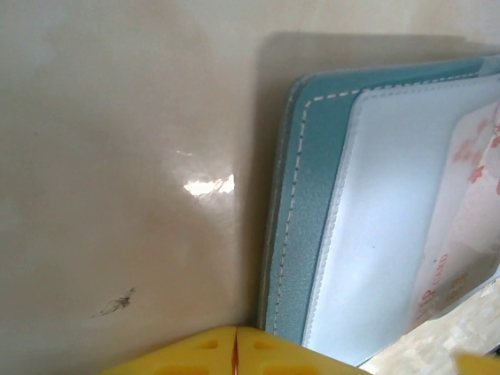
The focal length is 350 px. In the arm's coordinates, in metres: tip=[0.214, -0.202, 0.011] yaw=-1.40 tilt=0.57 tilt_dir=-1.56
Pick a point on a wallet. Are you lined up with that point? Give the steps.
Wallet: pixel (311, 177)
Where the gripper would land: (235, 342)
Gap right in the image ≈ 0.012 m
Gap up in the image ≈ 0.049 m
Image right, in the arm's axes = (cos(yaw), sin(yaw)) = (cos(-1.40), sin(-1.40)) = (0.170, -0.985)
Image up, in the arm's axes = (-sin(yaw), cos(yaw)) = (0.985, 0.170)
Move = gap right × image right + gap up × image up = 0.012 × (0.170, -0.985) + 0.049 × (0.985, 0.170) = (0.050, -0.003) m
Goal = tip + move = (0.214, -0.202) + (0.050, -0.003) = (0.264, -0.205) m
Distance to move = √(0.050² + (-0.003)²) = 0.050 m
Lined up (within 0.02 m)? 0.050 ≥ 0.02, so no
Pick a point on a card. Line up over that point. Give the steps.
Card: pixel (479, 194)
Where the gripper would land: (235, 342)
Gap right in the image ≈ 0.091 m
Gap up in the image ≈ 0.024 m
Image right, in the arm's axes = (cos(yaw), sin(yaw)) = (cos(-1.40), sin(-1.40)) = (0.170, -0.985)
Image up, in the arm's axes = (-sin(yaw), cos(yaw)) = (0.985, 0.170)
Move = gap right × image right + gap up × image up = 0.091 × (0.170, -0.985) + 0.024 × (0.985, 0.170) = (0.039, -0.086) m
Goal = tip + move = (0.214, -0.202) + (0.039, -0.086) = (0.253, -0.288) m
Distance to move = √(0.039² + (-0.086)²) = 0.094 m
Lined up to begin with (within 0.02 m)? 0.094 ≥ 0.02, so no
